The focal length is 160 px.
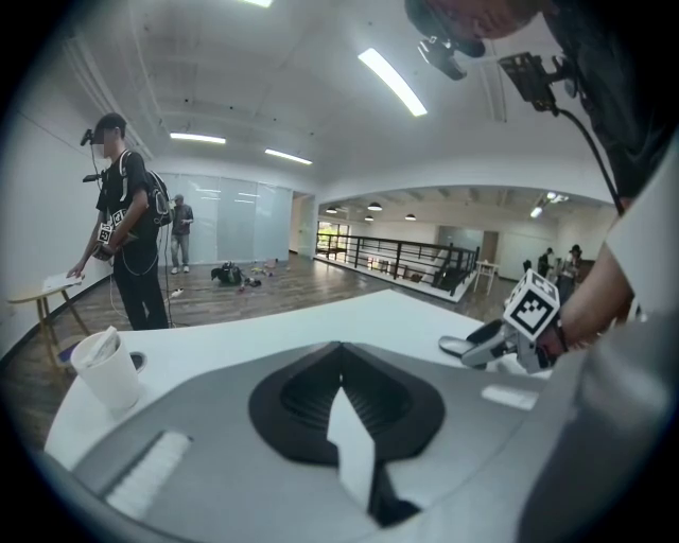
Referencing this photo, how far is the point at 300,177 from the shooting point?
451.8 cm

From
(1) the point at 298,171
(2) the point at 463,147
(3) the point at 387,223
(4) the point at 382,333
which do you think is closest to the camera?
(4) the point at 382,333

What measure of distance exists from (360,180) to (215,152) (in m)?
3.797

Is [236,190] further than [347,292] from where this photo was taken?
Yes

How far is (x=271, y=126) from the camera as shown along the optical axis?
281.7 cm

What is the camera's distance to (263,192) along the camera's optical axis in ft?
13.060

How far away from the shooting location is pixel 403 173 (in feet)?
9.630

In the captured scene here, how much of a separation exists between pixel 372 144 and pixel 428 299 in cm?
375.2

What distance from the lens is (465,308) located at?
220.4 cm

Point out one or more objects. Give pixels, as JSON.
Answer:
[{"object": "person", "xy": [127, 249]}]

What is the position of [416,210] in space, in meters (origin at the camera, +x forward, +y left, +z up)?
(4.925, -2.515, 1.985)

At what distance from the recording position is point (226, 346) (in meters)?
0.215

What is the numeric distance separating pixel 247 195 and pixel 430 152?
4.413 metres

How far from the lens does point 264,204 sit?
4.086 m

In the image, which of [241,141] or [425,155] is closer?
[425,155]

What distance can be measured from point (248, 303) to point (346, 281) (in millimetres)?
1884

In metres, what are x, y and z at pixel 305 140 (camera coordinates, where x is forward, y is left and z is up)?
(3.484, 0.953, 3.384)

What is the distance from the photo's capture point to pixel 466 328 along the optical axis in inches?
14.49
